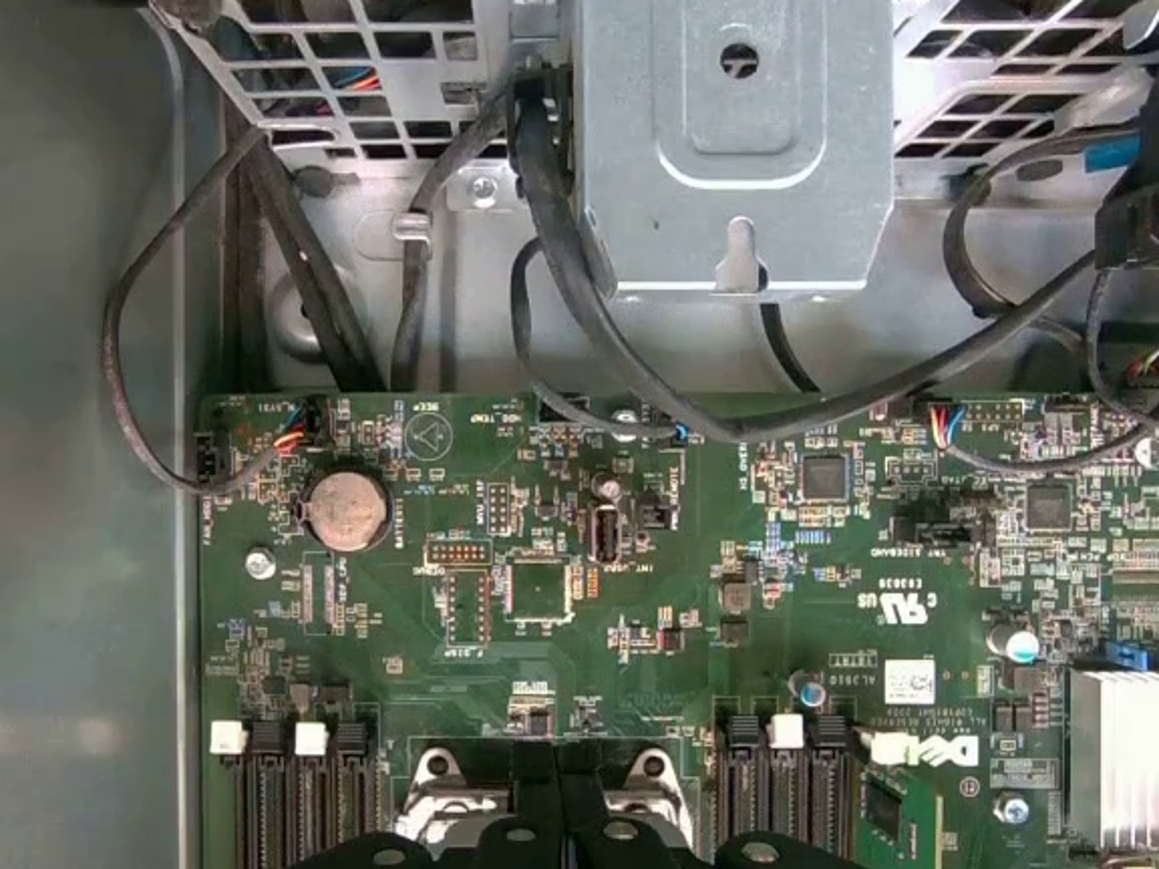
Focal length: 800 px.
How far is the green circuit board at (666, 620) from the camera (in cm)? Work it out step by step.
True size ≈ 22.8 cm
Endpoints: (201, 547), (1066, 684)
Apparent size = sqrt((1066 - 201)^2 + (684 - 547)^2) = 876 px
Depth = focal length * true size / apparent size = 800 * 22.8 / 876 = 20.8 cm
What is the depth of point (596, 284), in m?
0.14
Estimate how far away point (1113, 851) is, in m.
0.20
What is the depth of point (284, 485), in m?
0.21
